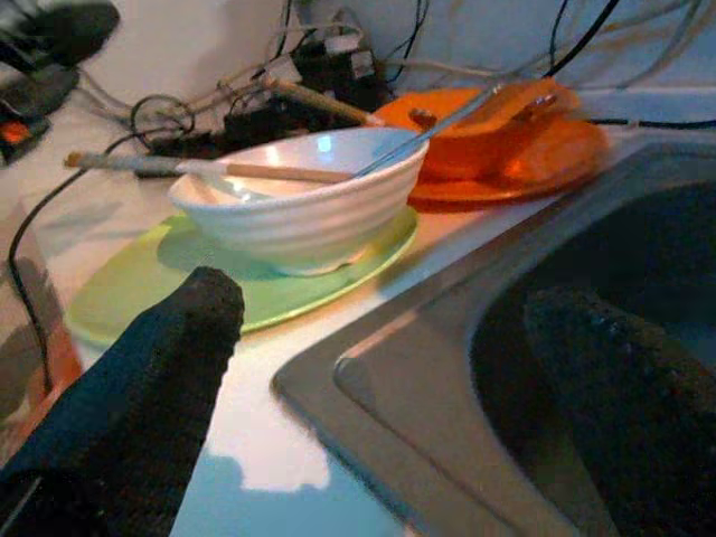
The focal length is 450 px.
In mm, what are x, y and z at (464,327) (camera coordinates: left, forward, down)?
(-54, 223, 31)

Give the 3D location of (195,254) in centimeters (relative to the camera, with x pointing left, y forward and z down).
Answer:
(12.5, 34.6, -0.9)

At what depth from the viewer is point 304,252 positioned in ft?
0.800

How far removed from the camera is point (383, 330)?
0.224m

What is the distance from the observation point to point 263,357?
0.222 meters

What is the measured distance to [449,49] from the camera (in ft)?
1.910

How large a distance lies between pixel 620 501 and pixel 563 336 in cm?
3.0

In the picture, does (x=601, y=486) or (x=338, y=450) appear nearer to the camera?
(x=601, y=486)

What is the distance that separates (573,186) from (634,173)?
0.052 meters

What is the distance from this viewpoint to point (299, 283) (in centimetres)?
26.6

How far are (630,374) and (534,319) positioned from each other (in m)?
0.031

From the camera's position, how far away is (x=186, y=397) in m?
0.073

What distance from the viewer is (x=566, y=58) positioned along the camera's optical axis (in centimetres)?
41.8

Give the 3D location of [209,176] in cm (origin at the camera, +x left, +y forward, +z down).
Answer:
(10.0, 30.4, -6.1)

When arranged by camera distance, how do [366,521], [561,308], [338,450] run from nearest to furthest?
[561,308], [366,521], [338,450]

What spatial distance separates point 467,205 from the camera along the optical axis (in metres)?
0.345

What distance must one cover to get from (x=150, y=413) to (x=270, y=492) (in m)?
0.110

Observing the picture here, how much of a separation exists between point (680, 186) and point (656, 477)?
1.096 ft

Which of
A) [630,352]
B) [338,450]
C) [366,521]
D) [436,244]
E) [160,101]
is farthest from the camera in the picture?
[160,101]

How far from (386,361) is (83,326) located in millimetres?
178

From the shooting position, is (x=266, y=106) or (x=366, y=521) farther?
(x=266, y=106)

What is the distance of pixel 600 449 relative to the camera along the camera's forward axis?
77 millimetres

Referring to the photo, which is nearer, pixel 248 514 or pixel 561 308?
pixel 561 308
